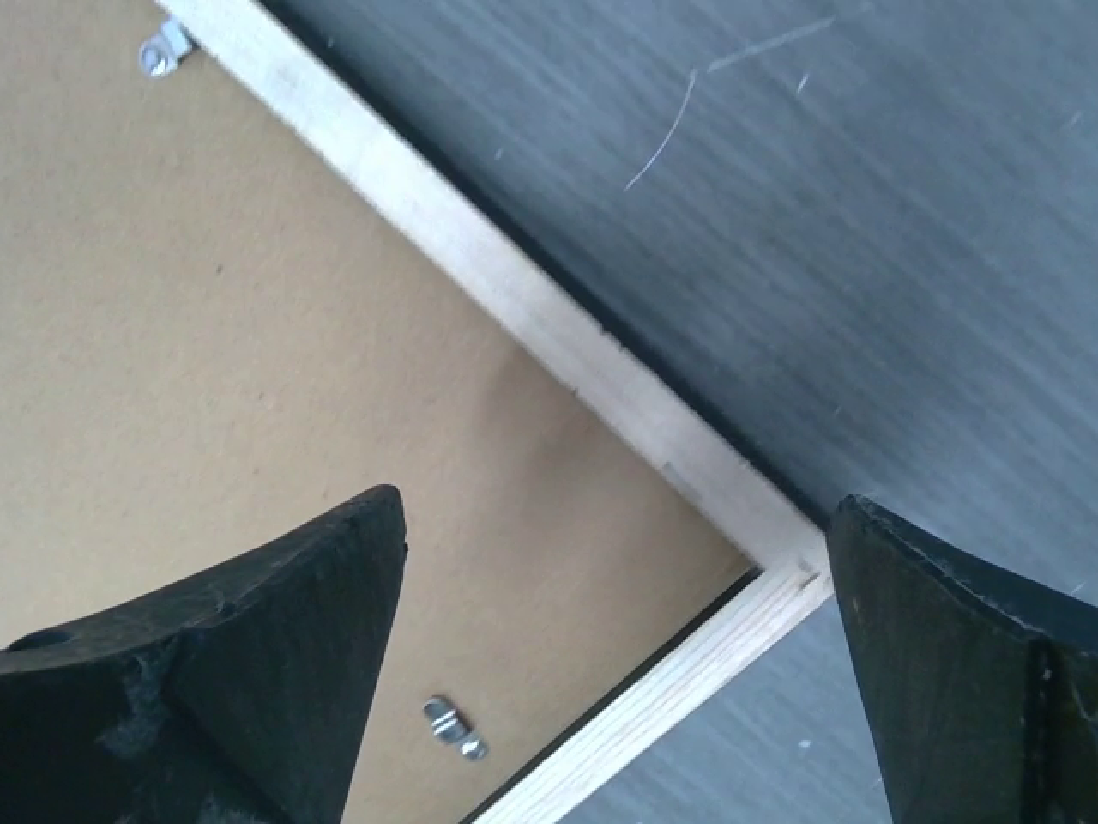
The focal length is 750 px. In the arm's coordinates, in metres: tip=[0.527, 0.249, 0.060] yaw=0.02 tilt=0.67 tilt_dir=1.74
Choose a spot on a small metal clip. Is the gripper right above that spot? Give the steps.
Small metal clip: pixel (448, 728)
Where the gripper would land: (632, 466)
Error right in the image ≈ -0.053 m
Error up in the image ≈ -0.080 m
Image right, in the arm's axes = (cos(yaw), sin(yaw)) = (cos(0.02), sin(0.02)) = (1.000, 0.020)
Image up, in the arm's axes = (-sin(yaw), cos(yaw)) = (-0.020, 1.000)
Move = error right · image right + error up · image up = -0.053 · (1.000, 0.020) + (-0.080) · (-0.020, 1.000) = (-0.051, -0.081) m
New position = tip + move = (0.527, 0.249) + (-0.051, -0.081) = (0.476, 0.168) m
Length of the move = √((-0.051)² + (-0.081)²) = 0.096 m
Lined up (within 0.02 m)? 0.096 ≥ 0.02, so no
